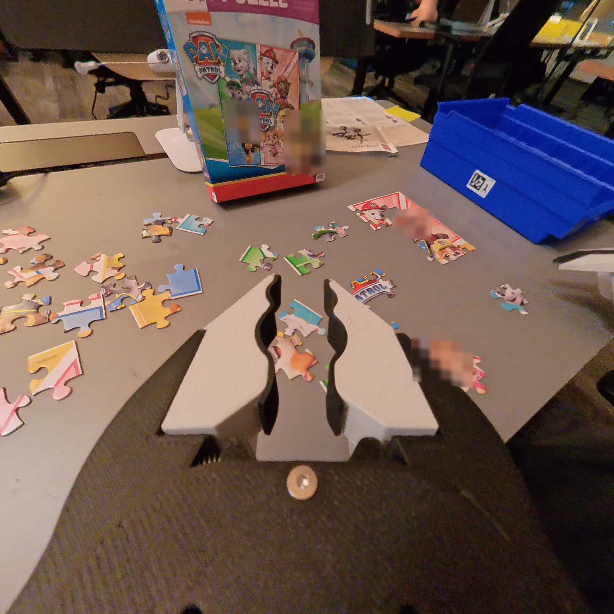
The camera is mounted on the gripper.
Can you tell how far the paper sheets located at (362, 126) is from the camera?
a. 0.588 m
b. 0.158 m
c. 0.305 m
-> a
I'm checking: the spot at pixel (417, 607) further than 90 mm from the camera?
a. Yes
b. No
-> b
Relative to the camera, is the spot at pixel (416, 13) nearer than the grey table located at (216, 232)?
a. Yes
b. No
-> b
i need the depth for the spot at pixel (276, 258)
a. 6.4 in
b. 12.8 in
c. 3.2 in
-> b
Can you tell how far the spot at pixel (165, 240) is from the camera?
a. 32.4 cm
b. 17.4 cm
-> a
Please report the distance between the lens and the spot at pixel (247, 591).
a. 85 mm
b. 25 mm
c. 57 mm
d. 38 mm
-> d
